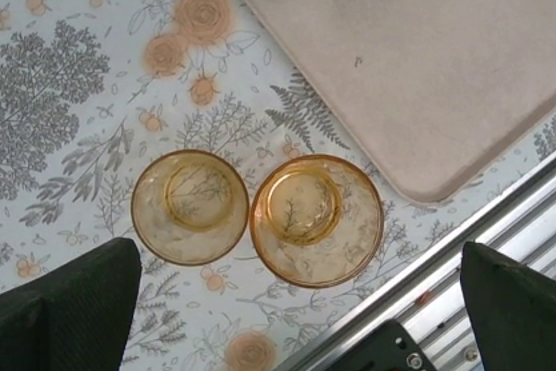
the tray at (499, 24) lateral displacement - 159 millimetres right
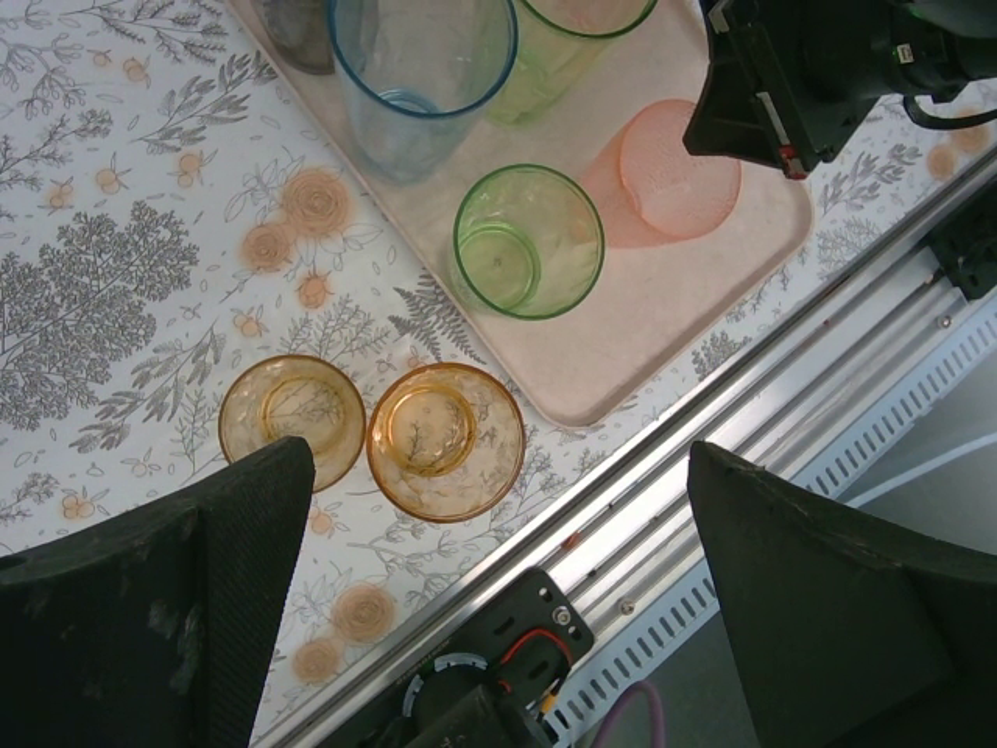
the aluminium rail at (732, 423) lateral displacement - 177 millimetres right
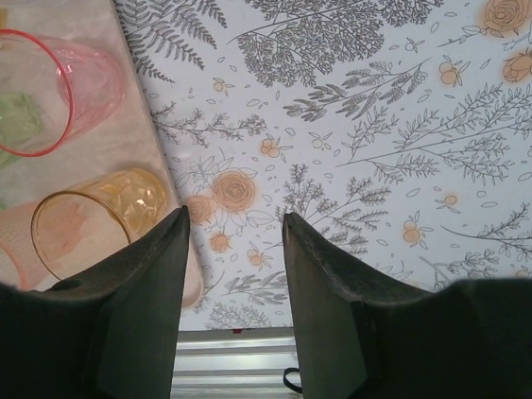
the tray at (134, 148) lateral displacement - 95 millimetres left
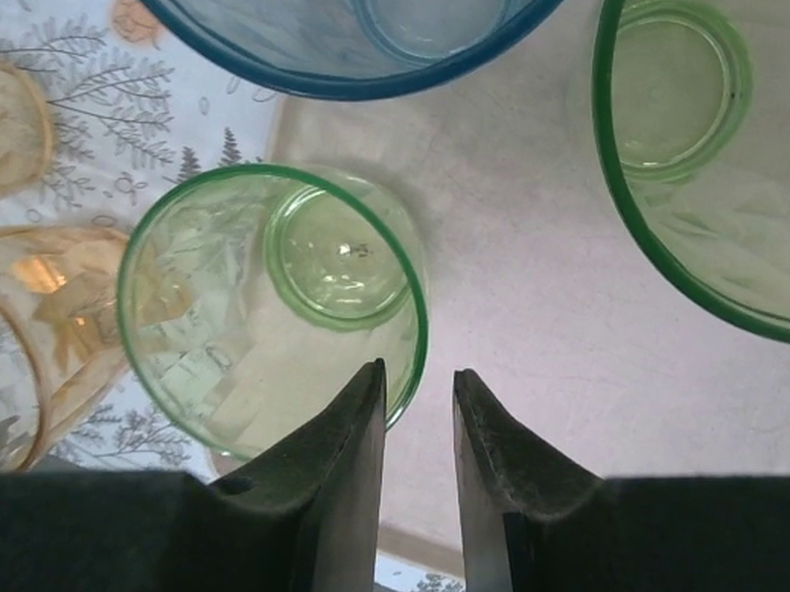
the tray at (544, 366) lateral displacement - 50 millimetres right
